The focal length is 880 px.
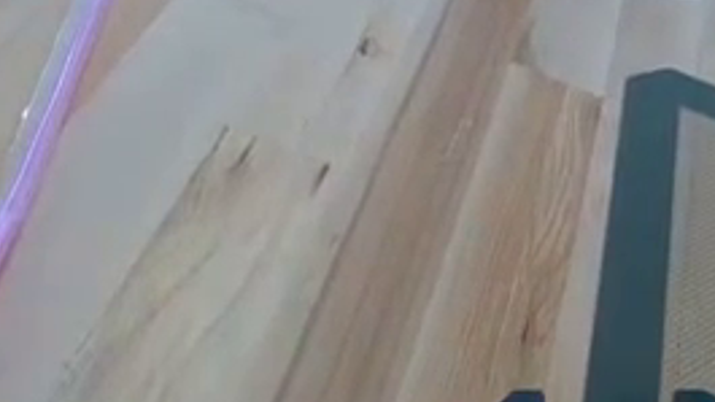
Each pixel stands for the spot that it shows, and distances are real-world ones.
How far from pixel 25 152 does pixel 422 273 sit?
0.132m

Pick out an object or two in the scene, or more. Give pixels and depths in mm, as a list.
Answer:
- straw (6,233): 285 mm

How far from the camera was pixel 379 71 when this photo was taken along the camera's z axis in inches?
14.49

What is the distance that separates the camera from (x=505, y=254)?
314 millimetres

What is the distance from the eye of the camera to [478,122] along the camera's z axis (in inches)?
14.17

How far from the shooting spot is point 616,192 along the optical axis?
0.346 metres

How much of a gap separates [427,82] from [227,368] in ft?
0.520

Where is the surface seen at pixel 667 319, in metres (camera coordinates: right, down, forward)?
(0.114, 0.043, 0.307)

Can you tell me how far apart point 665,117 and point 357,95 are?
0.466ft

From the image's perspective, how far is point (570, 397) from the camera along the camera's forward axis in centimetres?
27.7

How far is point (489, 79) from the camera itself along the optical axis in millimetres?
379

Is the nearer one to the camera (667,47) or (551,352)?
(551,352)

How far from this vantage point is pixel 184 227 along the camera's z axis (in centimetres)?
29.7

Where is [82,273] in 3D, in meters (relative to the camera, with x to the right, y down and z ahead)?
(-0.080, 0.022, 0.280)

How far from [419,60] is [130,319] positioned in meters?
0.170

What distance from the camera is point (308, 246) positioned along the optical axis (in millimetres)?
301

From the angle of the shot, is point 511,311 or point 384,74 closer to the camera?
point 511,311
